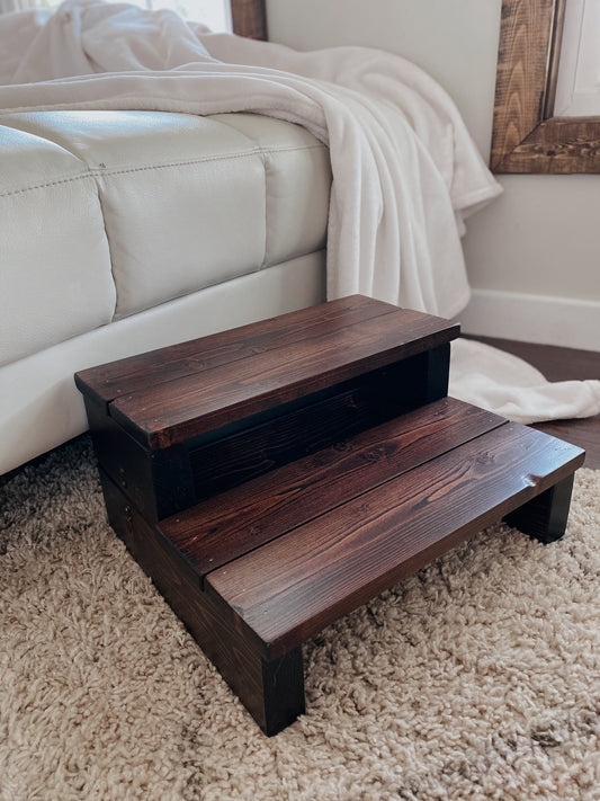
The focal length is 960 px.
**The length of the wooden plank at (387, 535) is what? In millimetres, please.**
391 mm

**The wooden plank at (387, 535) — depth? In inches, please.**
40 in

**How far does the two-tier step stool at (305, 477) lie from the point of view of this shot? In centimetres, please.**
111 cm

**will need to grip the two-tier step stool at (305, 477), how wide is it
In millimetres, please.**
447 mm

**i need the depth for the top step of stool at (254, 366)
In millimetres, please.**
1148 mm

